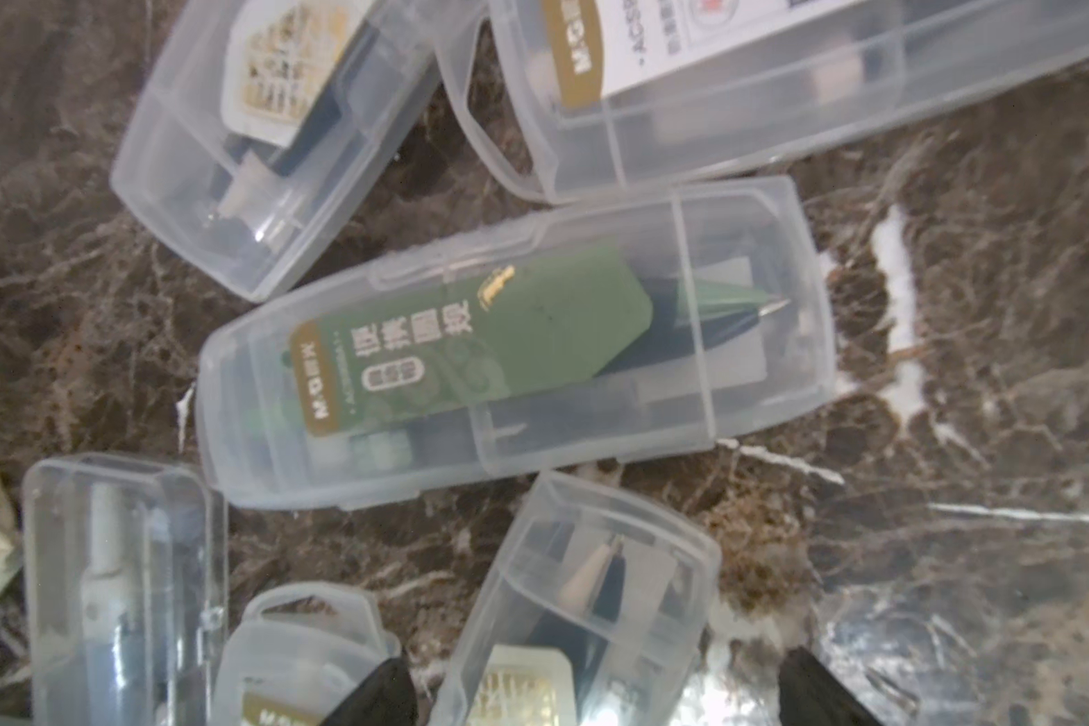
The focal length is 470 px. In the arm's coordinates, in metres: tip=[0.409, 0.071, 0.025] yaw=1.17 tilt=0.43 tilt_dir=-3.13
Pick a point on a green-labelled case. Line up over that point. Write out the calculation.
Green-labelled case: pixel (509, 345)
Where the gripper would land: (597, 679)
Gap right in the image ≈ -0.017 m
Gap up in the image ≈ 0.062 m
Image right, in the arm's axes = (cos(yaw), sin(yaw)) = (cos(1.17), sin(1.17)) = (0.390, 0.921)
Image up, in the arm's axes = (-sin(yaw), cos(yaw)) = (-0.921, 0.390)
Move = gap right × image right + gap up × image up = -0.017 × (0.390, 0.921) + 0.062 × (-0.921, 0.390) = (-0.064, 0.009) m
Target = tip + move = (0.409, 0.071) + (-0.064, 0.009) = (0.345, 0.080) m
Length of the move = √((-0.064)² + 0.009²) = 0.065 m
Already lined up (within 0.02 m)? 0.065 ≥ 0.02, so no
